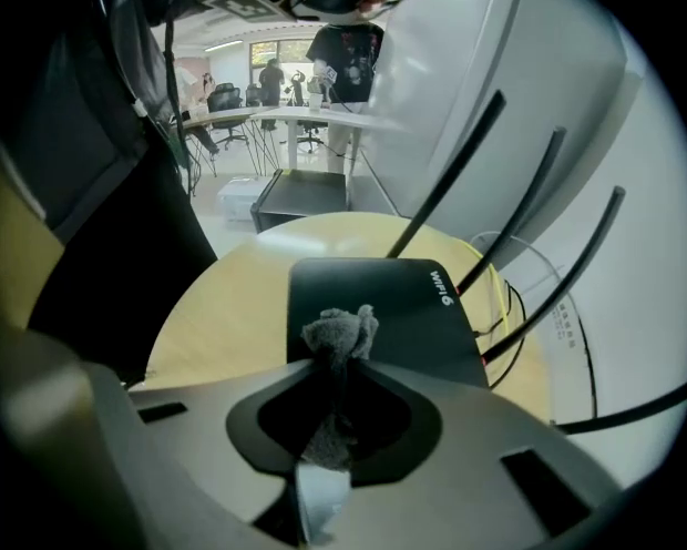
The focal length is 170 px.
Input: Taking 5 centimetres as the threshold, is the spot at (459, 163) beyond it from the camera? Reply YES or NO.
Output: YES.
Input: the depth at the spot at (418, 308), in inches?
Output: Approximately 5.8 inches.
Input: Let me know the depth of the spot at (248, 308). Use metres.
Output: Approximately 0.166 metres.
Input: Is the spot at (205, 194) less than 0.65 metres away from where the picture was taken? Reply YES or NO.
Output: NO.
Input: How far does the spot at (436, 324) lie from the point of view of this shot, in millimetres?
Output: Approximately 142 millimetres.
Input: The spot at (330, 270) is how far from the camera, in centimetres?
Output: Approximately 15.4 centimetres.
